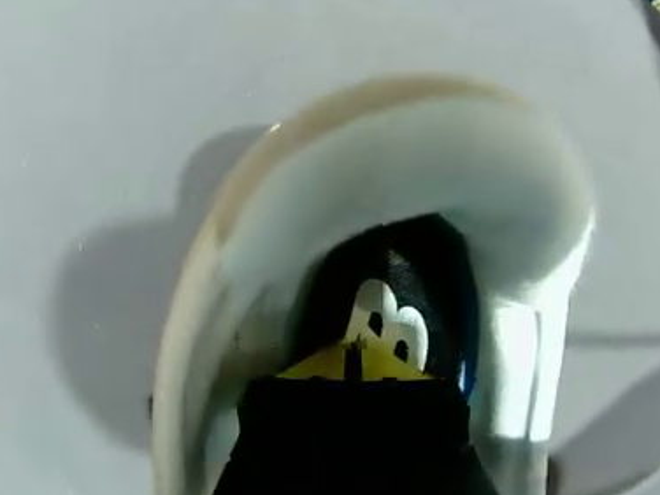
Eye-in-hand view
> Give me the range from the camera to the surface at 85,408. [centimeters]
Approx. 13.0cm
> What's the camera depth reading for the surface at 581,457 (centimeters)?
Approx. 15.7cm
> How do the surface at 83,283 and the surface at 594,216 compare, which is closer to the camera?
The surface at 83,283
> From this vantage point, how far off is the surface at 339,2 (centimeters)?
Approx. 14.9cm
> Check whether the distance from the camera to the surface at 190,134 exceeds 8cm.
Yep
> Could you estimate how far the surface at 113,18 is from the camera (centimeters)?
Approx. 13.5cm
